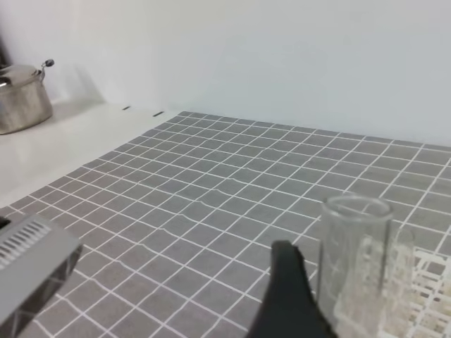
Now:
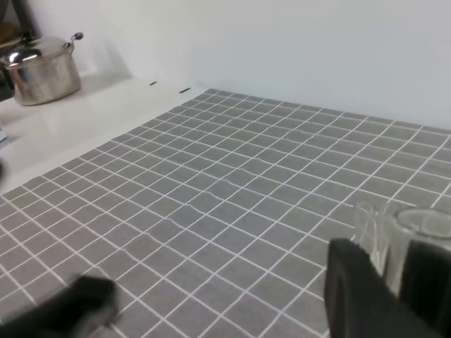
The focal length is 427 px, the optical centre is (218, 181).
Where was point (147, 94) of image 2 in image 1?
[120, 119]
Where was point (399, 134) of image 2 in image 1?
[371, 149]
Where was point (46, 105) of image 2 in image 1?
[16, 134]
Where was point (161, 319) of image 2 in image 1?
out of view
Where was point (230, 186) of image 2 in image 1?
[205, 208]
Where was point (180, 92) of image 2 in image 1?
[153, 116]
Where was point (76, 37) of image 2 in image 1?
[47, 64]
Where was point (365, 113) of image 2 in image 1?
[337, 130]
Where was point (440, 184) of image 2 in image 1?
[413, 197]
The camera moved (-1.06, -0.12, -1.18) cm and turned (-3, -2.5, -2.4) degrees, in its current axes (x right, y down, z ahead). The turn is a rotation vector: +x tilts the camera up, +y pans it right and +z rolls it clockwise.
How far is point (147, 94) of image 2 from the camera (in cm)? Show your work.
Same point in image 1: (120, 119)
Lens distortion: small
Without the rotation = (120, 119) rotated by (3, 2.5, 2.4) degrees = (142, 93)
Parallax in x = 142 − 147 = -5 px, too small to triangulate
Depth ≈ 107.6 cm
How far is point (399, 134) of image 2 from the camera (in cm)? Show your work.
Same point in image 1: (371, 149)
Lens distortion: small
Without the rotation = (371, 149) rotated by (3, 2.5, 2.4) degrees = (395, 133)
Parallax in x = 395 − 399 = -4 px, too small to triangulate
Depth ≈ 69.1 cm
